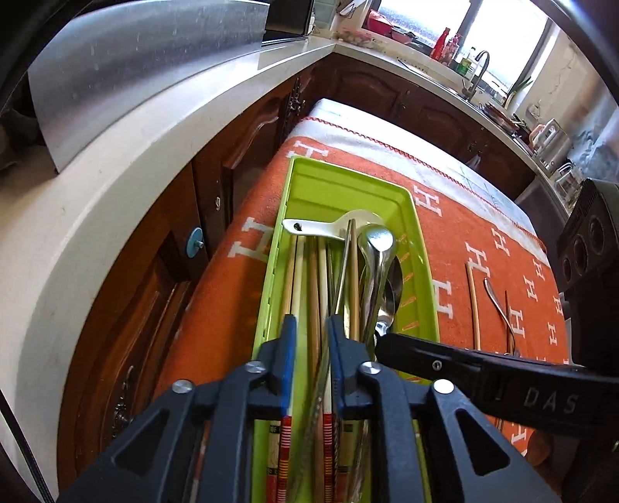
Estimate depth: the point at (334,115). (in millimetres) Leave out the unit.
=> 370
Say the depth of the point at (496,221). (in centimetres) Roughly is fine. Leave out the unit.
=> 35
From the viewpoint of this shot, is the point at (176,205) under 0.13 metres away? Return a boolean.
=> False
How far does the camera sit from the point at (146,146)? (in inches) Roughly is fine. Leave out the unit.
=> 4
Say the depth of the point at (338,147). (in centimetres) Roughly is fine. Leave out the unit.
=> 30
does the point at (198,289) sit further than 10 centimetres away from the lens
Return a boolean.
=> True
